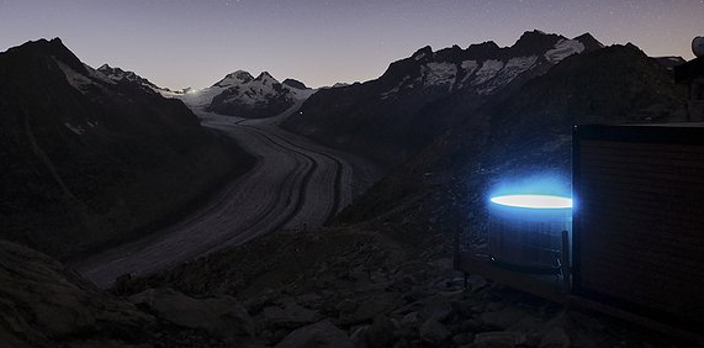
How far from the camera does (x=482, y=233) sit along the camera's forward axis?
19.5 metres

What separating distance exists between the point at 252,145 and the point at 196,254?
40.7 meters

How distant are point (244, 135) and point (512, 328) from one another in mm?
72283

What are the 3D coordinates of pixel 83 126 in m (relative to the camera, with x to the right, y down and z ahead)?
(-24.58, -4.36, 49.85)

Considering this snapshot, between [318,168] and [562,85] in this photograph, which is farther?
[318,168]

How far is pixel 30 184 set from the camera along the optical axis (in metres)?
40.5

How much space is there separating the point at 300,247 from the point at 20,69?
41.9 meters

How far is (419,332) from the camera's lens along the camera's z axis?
10890 mm

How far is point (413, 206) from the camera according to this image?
26.4m

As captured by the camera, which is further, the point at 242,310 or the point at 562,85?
the point at 562,85

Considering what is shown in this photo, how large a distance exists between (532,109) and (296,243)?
62.1ft

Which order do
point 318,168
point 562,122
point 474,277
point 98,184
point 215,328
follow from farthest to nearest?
1. point 318,168
2. point 98,184
3. point 562,122
4. point 474,277
5. point 215,328

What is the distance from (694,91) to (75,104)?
51404 mm

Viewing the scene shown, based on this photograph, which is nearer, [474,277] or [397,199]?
[474,277]

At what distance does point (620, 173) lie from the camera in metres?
9.84

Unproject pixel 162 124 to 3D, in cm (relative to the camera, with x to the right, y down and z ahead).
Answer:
(-2152, -569, 6150)

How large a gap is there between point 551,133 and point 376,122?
1876 inches

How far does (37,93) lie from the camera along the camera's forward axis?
49.7 metres

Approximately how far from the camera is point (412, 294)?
13.9 metres

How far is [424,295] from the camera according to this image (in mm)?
13787

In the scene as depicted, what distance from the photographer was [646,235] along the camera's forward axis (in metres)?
9.44

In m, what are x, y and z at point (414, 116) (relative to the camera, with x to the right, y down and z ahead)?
(8.53, -7.75, 71.93)

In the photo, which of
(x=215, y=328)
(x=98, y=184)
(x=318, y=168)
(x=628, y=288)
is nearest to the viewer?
(x=628, y=288)
